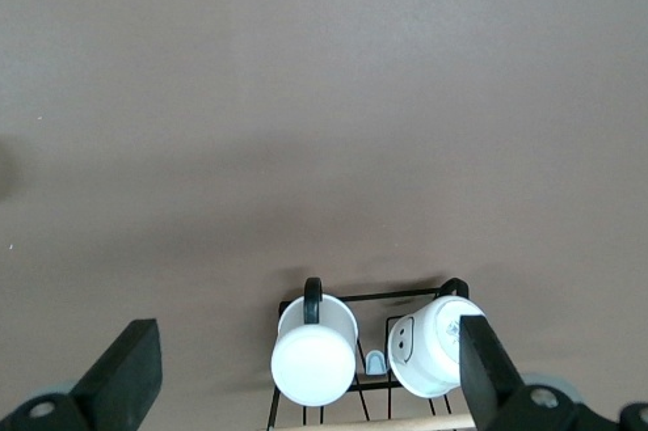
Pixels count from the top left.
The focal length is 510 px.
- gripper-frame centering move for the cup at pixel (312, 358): left 1.8 cm, down 19.7 cm
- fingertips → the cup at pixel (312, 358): 37.9 cm
